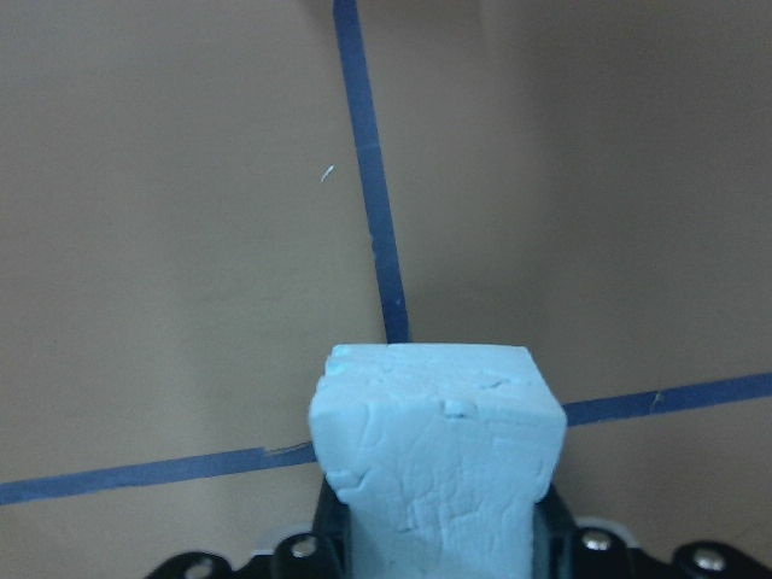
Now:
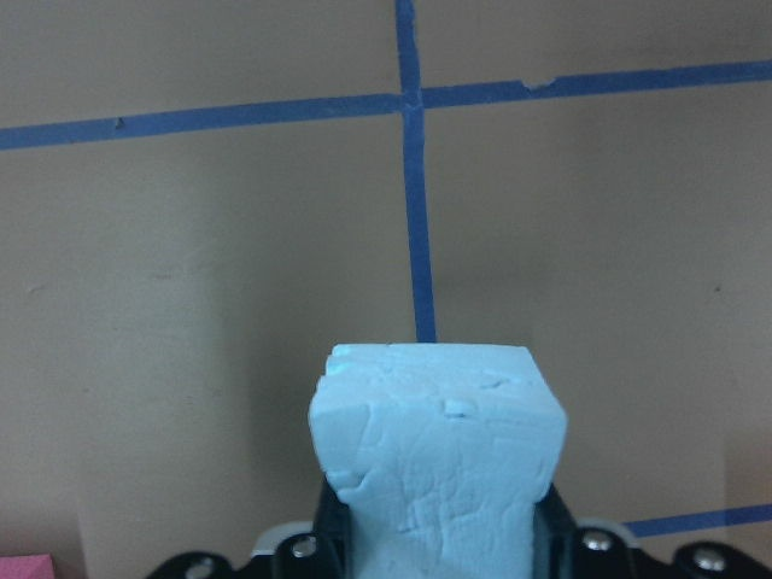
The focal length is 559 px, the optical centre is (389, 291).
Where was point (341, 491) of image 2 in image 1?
moved
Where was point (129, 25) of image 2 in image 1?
[671, 288]
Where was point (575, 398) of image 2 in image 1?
out of view
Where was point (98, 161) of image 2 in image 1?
[629, 439]
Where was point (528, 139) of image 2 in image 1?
out of view
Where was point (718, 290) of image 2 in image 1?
out of view
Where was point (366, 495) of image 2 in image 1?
moved
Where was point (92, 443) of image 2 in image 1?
out of view
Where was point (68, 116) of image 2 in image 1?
[597, 392]
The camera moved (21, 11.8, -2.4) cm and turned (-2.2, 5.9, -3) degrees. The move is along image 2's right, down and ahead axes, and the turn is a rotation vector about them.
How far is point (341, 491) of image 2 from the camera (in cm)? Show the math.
Match in image 1: it moved, so can't triangulate
Estimated depth ≈ 13.7 cm
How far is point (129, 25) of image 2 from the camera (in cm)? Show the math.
Match in image 1: (671, 288)
Lens distortion: small
Without the rotation = (671, 288) rotated by (2.2, -5.9, 3) degrees = (603, 280)
Disparity in x = 603 − 129 = 474 px
Pixels from centre = 603 − 389 = 214 px
Depth = (focal length × move right − pixels from centre × move ahead) / disparity = (559 × 21 − 214 × (-2.4)) / 474 = (11739 − (-513.6)) / 474 = 12252.6 / 474 = 25.8 cm
